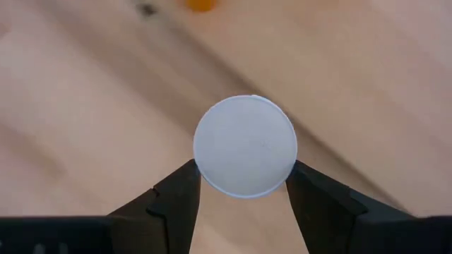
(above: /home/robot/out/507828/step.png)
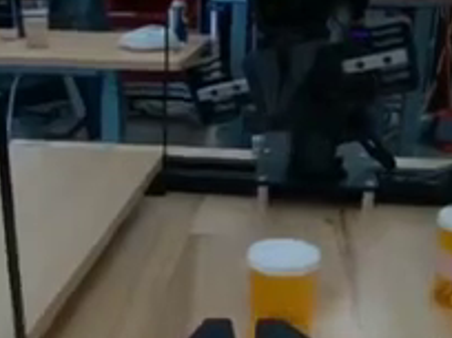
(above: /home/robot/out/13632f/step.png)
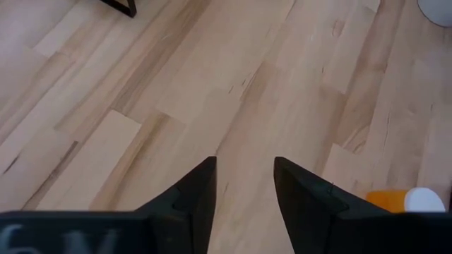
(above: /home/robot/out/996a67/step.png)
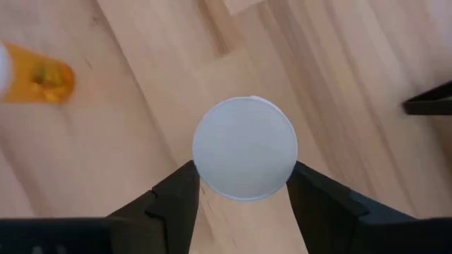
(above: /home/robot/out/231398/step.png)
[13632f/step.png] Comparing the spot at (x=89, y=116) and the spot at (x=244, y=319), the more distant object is the spot at (x=89, y=116).
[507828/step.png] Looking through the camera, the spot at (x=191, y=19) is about 20.3 centimeters away.
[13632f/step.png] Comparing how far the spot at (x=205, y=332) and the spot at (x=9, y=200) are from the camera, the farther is the spot at (x=9, y=200).
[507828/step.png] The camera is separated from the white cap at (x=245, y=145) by 9.8 centimeters.
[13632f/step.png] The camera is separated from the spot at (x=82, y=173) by 66.1 centimeters.
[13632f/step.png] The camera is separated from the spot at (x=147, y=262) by 58.7 centimeters.
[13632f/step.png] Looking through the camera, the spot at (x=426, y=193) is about 74.4 centimeters away.
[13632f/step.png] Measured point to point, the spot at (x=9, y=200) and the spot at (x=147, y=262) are 25.5 centimeters apart.
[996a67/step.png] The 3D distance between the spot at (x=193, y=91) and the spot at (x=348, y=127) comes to 22.7 centimeters.
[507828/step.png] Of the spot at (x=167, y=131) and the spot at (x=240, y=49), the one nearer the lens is the spot at (x=240, y=49).
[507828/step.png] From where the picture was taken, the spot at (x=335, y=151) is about 20.7 centimeters away.
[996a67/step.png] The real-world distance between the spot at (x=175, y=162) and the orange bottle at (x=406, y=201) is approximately 26.2 centimeters.
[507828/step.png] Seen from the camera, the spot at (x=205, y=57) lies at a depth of 24.7 centimeters.
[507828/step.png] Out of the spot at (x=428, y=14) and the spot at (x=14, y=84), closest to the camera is the spot at (x=428, y=14).
